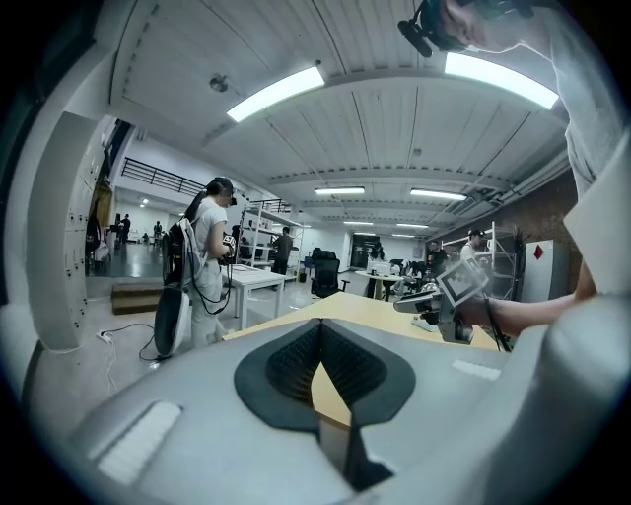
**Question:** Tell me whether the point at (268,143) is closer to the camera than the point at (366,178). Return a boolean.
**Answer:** True

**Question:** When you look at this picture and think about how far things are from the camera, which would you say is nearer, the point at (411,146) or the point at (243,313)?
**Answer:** point at (243,313)

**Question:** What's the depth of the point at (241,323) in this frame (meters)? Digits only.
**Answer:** 1.10

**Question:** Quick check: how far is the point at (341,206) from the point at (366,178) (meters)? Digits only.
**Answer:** 2.03

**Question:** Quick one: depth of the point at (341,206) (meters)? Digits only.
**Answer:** 4.77

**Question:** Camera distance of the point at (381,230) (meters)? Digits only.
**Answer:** 5.00

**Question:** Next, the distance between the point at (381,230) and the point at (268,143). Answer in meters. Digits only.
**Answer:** 4.34

